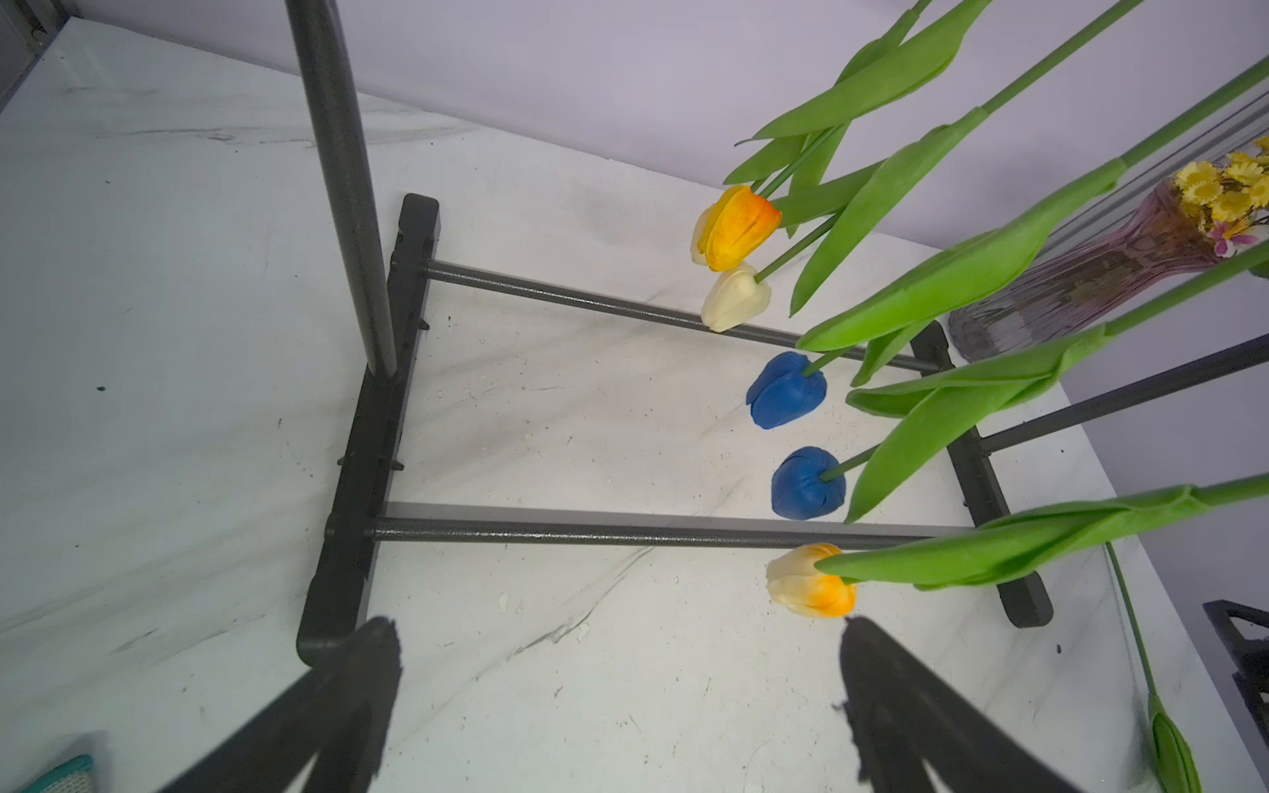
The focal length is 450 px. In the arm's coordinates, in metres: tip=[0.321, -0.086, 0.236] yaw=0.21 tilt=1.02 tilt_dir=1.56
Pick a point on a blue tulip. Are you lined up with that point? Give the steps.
Blue tulip: pixel (804, 497)
Going straight down, the gripper lands at: (505, 655)
Error right in the picture: about 0.138 m
Error up in the picture: about 0.071 m
Picture right, in the arm's axes = (cos(yaw), sin(yaw)) = (cos(0.21), sin(0.21)) = (0.978, 0.208)
Picture up, in the arm's axes = (-sin(yaw), cos(yaw)) = (-0.208, 0.978)
Move = error right * picture right + error up * picture up = 0.138 * (0.978, 0.208) + 0.071 * (-0.208, 0.978) = (0.120, 0.098) m
Goal = tip + move = (0.321, -0.086) + (0.120, 0.098) = (0.441, 0.012) m
Distance to move = sqrt(0.120^2 + 0.098^2) = 0.155 m
Lined up (within 0.02 m)? 0.155 >= 0.02, so no
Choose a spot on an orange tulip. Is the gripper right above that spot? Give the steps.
Orange tulip: pixel (737, 224)
Going straight down, the gripper lands at: (505, 655)
Error right in the picture: about 0.078 m
Error up in the picture: about 0.190 m
Picture right, in the arm's axes = (cos(yaw), sin(yaw)) = (cos(0.21), sin(0.21)) = (0.978, 0.208)
Picture up, in the arm's axes = (-sin(yaw), cos(yaw)) = (-0.208, 0.978)
Move = error right * picture right + error up * picture up = 0.078 * (0.978, 0.208) + 0.190 * (-0.208, 0.978) = (0.037, 0.202) m
Goal = tip + move = (0.321, -0.086) + (0.037, 0.202) = (0.358, 0.116) m
Distance to move = sqrt(0.037^2 + 0.202^2) = 0.205 m
Lined up (within 0.02 m)? 0.205 >= 0.02, so no
